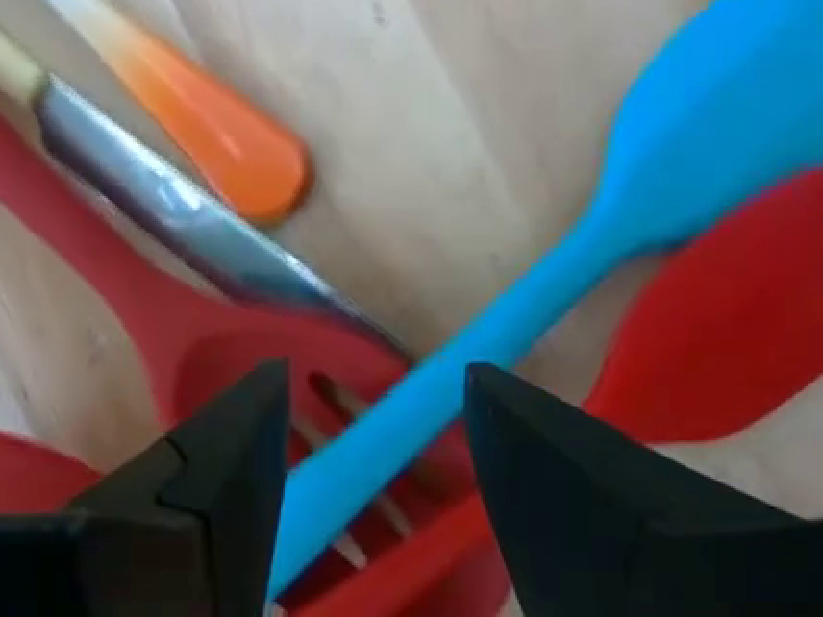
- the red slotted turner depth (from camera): 13.5 cm
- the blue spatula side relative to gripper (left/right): right
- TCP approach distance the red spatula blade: 1.5 cm
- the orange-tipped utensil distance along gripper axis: 4.7 cm
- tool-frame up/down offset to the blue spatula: up: 4.0 cm
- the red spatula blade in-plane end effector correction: right: 8.0 cm, up: 0.4 cm
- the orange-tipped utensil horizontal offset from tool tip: left: 3.3 cm
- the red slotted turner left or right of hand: left
